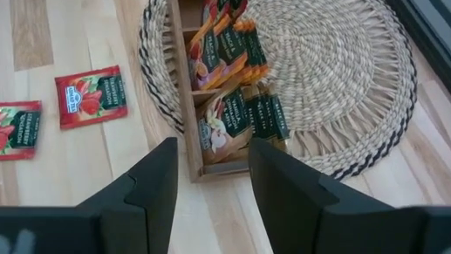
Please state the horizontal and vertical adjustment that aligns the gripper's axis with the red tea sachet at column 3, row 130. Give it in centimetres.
It's 21 centimetres left and 8 centimetres down in the gripper's frame.
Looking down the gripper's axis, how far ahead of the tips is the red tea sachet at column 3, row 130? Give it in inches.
7 inches ahead.
